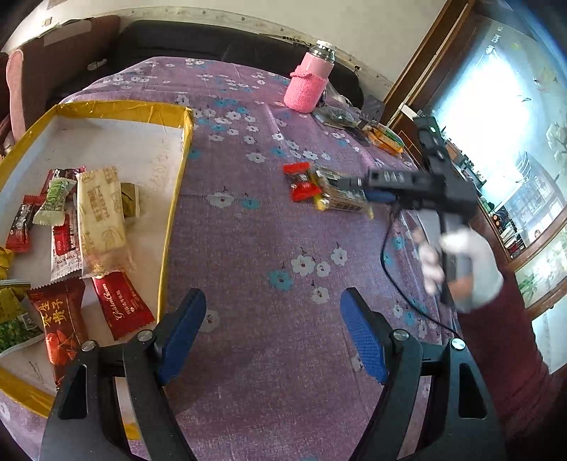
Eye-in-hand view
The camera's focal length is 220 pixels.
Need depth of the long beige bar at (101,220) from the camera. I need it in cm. ~11.9 cm
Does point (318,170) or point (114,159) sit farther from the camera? Point (318,170)
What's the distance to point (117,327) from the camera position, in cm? ~10.7 cm
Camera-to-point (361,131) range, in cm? ~51.4 cm
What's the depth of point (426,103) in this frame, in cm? ~104.0 cm
